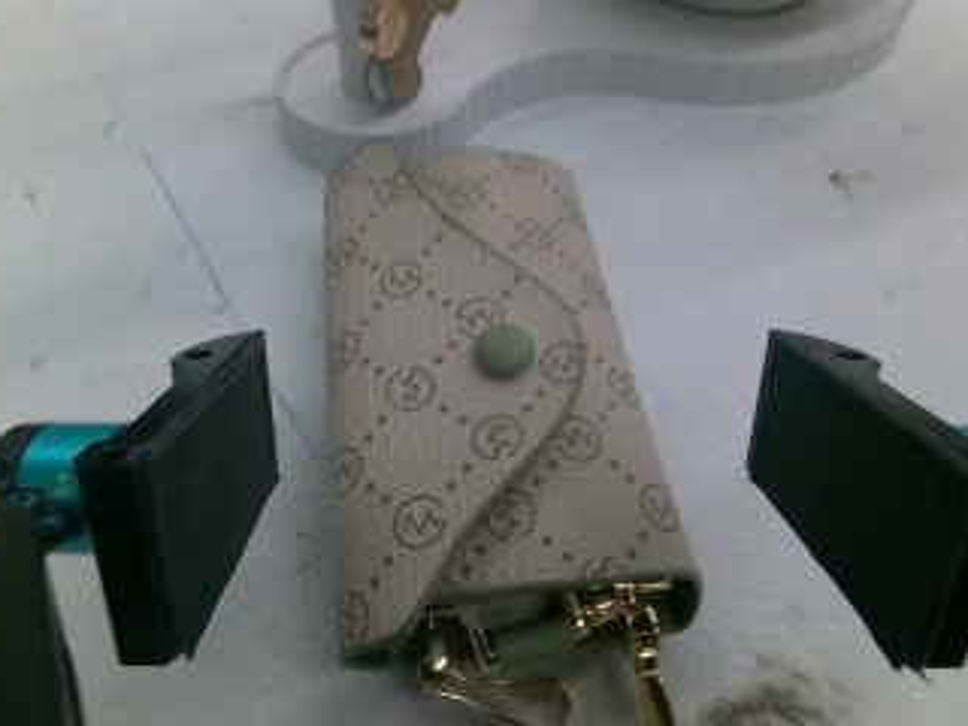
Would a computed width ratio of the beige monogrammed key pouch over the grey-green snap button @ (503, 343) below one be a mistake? yes
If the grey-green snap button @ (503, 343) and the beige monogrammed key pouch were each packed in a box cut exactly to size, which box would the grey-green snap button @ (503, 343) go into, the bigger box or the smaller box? the smaller box
